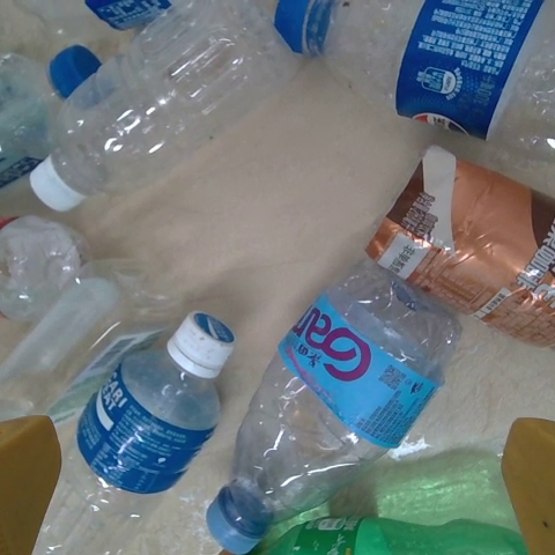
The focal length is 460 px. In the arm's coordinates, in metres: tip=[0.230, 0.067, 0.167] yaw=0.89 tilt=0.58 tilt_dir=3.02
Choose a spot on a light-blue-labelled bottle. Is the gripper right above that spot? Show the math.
Light-blue-labelled bottle: at (355, 394)
Spot straight below the gripper: (364, 358)
Offset right in the picture ≈ -0.005 m
Offset up in the picture ≈ -0.017 m
Picture right, in the arm's axes = (cos(yaw), sin(yaw)) = (cos(0.89), sin(0.89)) = (0.629, 0.777)
Picture up, in the arm's axes = (-sin(yaw), cos(yaw)) = (-0.777, 0.629)
Move = offset right × picture right + offset up × picture up = -0.005 × (0.629, 0.777) + (-0.017) × (-0.777, 0.629) = (0.010, -0.015) m
Target = tip + move = (0.230, 0.067) + (0.010, -0.015) = (0.240, 0.052) m
Length of the move = √(0.010² + (-0.015)²) = 0.018 m
Lined up (within 0.02 m)? 0.018 < 0.02, so yes
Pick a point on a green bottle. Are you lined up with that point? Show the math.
Green bottle: at (407, 538)
Spot straight below the gripper: (364, 358)
Offset right in the picture ≈ 0.015 m
Offset up in the picture ≈ -0.083 m
Picture right, in the arm's axes = (cos(yaw), sin(yaw)) = (cos(0.89), sin(0.89)) = (0.629, 0.777)
Picture up, in the arm's axes = (-sin(yaw), cos(yaw)) = (-0.777, 0.629)
Move = offset right × picture right + offset up × picture up = 0.015 × (0.629, 0.777) + (-0.083) × (-0.777, 0.629) = (0.074, -0.041) m
Target = tip + move = (0.230, 0.067) + (0.074, -0.041) = (0.304, 0.026) m
Length of the move = √(0.074² + (-0.041)²) = 0.085 m
Lined up (within 0.02 m)? 0.085 ≥ 0.02, so no
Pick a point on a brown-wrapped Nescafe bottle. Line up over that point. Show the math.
Brown-wrapped Nescafe bottle: at (511, 260)
Spot straight below the gripper: (364, 358)
Offset right in the picture ≈ 0.055 m
Offset up in the picture ≈ 0.040 m
Picture right, in the arm's axes = (cos(yaw), sin(yaw)) = (cos(0.89), sin(0.89)) = (0.629, 0.777)
Picture up, in the arm's axes = (-sin(yaw), cos(yaw)) = (-0.777, 0.629)
Move = offset right × picture right + offset up × picture up = 0.055 × (0.629, 0.777) + 0.040 × (-0.777, 0.629) = (0.004, 0.068) m
Target = tip + move = (0.230, 0.067) + (0.004, 0.068) = (0.234, 0.135) m
Length of the move = √(0.004² + 0.068²) = 0.068 m
Lined up before moving (within 0.02 m)? 0.068 ≥ 0.02, so no
